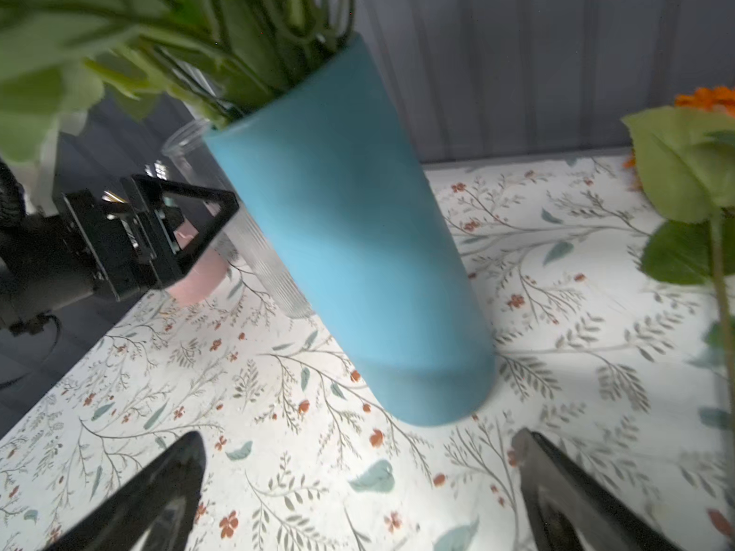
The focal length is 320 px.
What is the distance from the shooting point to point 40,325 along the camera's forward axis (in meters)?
0.19

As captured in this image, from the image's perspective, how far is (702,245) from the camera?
22.4 cm

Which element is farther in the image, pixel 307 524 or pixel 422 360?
pixel 307 524

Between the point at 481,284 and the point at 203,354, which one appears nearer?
the point at 481,284

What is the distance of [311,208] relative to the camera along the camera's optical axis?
0.12 meters

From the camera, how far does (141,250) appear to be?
0.20 m

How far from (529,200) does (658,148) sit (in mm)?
109

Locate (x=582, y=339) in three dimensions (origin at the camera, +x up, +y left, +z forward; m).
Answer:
(-0.042, -0.152, 0.228)

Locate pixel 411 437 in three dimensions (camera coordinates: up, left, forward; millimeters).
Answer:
(-109, -32, 231)

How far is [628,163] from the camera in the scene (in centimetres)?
31.2

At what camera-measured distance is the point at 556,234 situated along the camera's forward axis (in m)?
0.29

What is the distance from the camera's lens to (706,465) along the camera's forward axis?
0.544 feet

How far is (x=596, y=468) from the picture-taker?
181 millimetres

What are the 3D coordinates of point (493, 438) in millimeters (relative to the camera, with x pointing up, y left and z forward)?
(-100, -82, 211)

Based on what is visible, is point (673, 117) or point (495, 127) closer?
point (673, 117)

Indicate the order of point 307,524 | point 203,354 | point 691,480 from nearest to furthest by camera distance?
point 691,480, point 307,524, point 203,354

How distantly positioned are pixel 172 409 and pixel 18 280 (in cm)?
22.3

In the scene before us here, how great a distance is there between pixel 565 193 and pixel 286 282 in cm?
30.0

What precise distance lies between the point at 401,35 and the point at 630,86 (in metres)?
0.26

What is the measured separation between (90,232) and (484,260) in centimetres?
30.2

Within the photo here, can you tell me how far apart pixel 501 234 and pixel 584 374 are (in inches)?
5.83

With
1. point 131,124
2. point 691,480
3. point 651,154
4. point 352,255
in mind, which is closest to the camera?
point 352,255

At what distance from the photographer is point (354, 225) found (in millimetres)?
125
